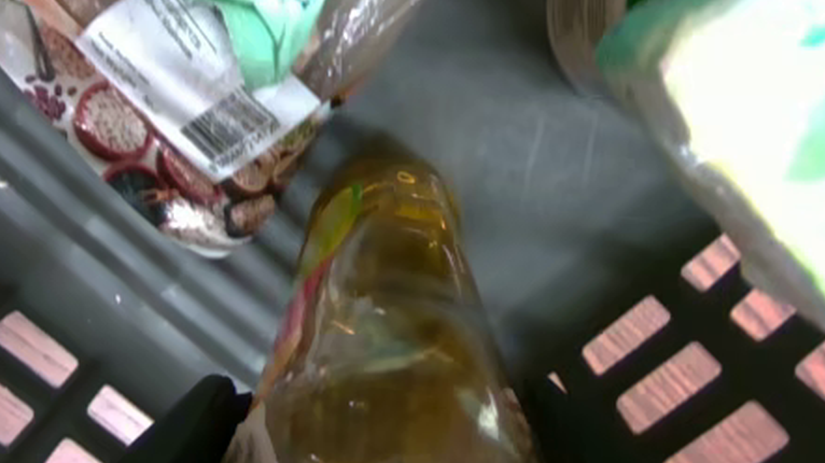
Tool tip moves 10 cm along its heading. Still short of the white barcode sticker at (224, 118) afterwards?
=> no
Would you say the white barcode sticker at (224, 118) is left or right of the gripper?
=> Looks like left.
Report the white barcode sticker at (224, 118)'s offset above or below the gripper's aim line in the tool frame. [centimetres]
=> Shift 2.3 cm up to line up.
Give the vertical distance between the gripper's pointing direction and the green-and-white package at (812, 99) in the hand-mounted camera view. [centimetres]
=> Jog 5.1 cm up.
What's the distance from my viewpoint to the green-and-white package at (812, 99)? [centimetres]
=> 6.9 cm from the camera.
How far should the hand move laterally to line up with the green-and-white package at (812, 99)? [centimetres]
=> Approximately 5.3 cm to the right.
